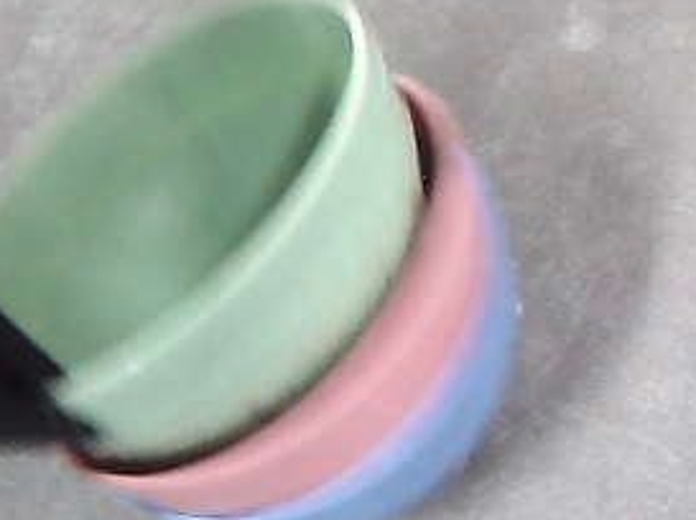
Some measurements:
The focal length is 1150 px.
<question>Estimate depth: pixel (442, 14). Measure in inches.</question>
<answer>20 in</answer>
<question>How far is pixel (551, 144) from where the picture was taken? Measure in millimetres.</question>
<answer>443 mm</answer>
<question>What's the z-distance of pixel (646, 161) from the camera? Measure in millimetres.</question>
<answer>424 mm</answer>
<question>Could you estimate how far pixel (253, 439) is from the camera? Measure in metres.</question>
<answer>0.28 m</answer>
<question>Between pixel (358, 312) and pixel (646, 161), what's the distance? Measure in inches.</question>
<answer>7 in</answer>
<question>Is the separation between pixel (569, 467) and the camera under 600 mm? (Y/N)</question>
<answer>Y</answer>
